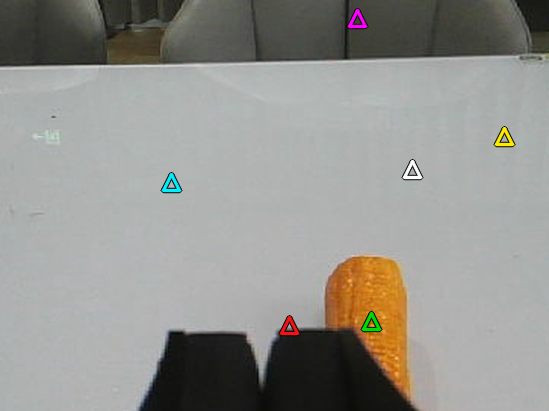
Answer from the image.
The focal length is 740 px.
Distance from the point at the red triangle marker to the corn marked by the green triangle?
Around 3 in.

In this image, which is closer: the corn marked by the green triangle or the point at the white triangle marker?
The corn marked by the green triangle.

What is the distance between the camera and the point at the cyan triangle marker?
Around 24 in.

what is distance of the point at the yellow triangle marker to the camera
Around 26 in.

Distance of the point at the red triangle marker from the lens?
Around 17 in.

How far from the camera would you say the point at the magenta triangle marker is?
Around 40 in.

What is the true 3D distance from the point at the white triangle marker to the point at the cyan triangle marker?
Around 8 in.

